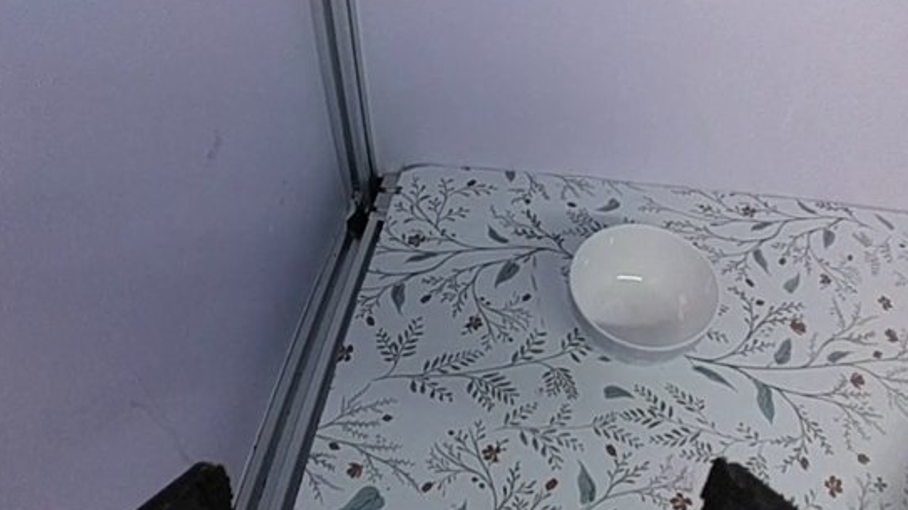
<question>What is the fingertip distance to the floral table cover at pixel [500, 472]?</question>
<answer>30.1 cm</answer>
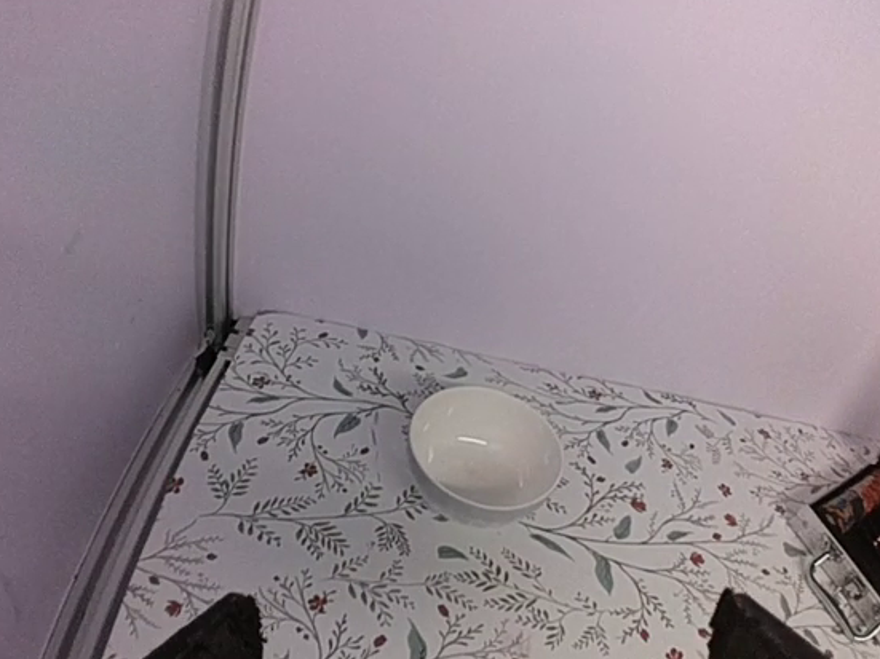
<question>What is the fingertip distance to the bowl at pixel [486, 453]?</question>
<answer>34.1 cm</answer>
